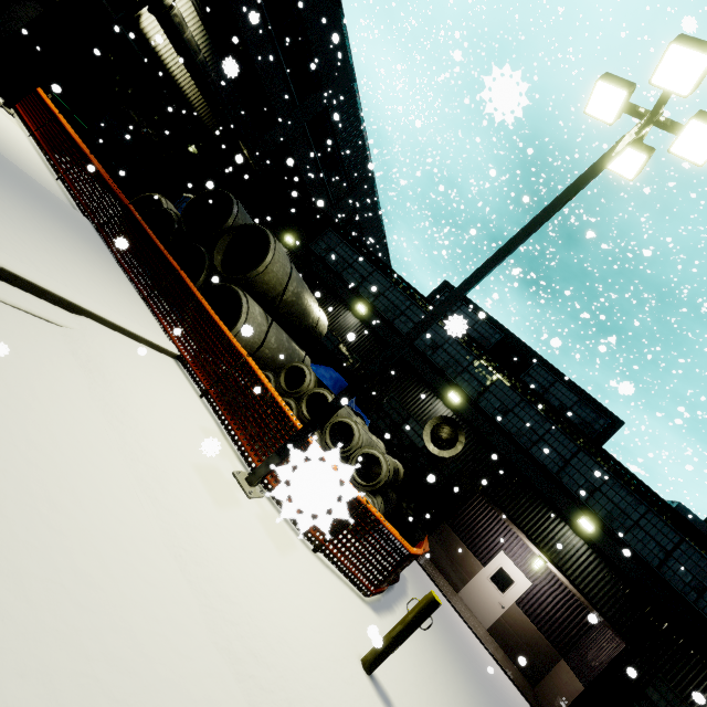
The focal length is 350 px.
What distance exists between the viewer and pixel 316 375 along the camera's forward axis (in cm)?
1034

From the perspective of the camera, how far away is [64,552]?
2.68m

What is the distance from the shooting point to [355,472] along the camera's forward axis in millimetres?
9211

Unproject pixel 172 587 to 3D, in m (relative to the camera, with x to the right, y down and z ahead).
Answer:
(-1.67, 2.16, 3.27)

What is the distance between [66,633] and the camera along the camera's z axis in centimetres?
231

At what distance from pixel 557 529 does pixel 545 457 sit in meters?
2.45

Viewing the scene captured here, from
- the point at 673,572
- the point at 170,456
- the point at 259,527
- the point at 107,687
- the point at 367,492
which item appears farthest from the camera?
the point at 673,572

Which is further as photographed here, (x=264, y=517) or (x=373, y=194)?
(x=373, y=194)

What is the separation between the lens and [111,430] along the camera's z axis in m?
4.19

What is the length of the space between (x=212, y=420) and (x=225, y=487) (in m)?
1.86

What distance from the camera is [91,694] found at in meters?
2.18

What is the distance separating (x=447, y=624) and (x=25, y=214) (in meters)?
13.6

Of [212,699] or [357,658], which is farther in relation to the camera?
[357,658]

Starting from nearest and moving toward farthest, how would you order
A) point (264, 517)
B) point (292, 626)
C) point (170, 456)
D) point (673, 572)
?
point (292, 626) → point (170, 456) → point (264, 517) → point (673, 572)

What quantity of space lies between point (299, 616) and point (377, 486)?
15.3 ft

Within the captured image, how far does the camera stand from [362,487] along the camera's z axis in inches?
351

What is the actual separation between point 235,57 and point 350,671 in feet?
74.2

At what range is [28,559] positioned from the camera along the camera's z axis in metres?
2.44

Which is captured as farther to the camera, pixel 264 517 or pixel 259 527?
pixel 264 517

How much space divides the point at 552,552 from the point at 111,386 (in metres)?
14.3

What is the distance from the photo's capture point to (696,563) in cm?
1154

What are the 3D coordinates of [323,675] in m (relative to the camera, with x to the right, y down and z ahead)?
(-0.33, 3.54, 3.89)

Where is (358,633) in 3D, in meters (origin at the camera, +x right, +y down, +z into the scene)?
(0.07, 4.17, 5.27)
